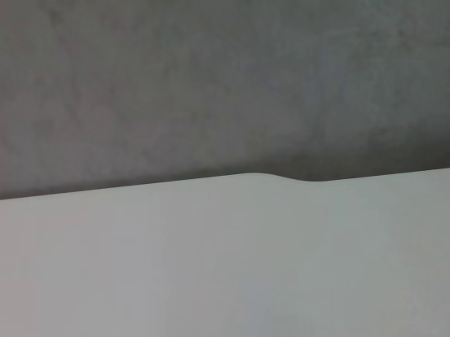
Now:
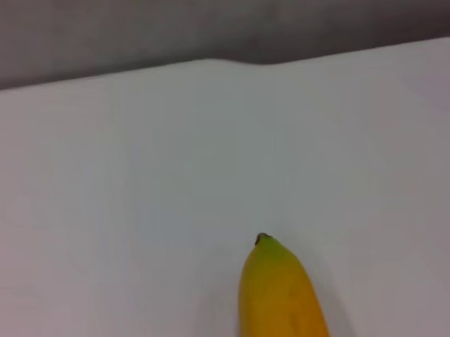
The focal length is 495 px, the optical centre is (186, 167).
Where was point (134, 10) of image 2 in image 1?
[190, 122]
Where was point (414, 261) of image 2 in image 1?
out of view
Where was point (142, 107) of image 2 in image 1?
[191, 211]
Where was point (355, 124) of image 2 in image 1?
[405, 242]
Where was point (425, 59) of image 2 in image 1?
out of view
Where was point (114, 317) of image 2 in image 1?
out of view
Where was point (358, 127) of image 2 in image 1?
[408, 245]
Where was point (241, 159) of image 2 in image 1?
[288, 269]
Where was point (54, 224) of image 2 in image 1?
[100, 323]
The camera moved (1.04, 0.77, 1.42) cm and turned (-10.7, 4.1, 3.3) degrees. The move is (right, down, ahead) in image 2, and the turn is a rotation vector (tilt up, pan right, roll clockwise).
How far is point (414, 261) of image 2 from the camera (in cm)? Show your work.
Match in image 1: out of view, so can't triangulate
Estimated depth ≈ 29.7 cm
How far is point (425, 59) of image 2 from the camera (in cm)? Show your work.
Match in image 1: out of view, so can't triangulate
Estimated depth ≈ 39.8 cm
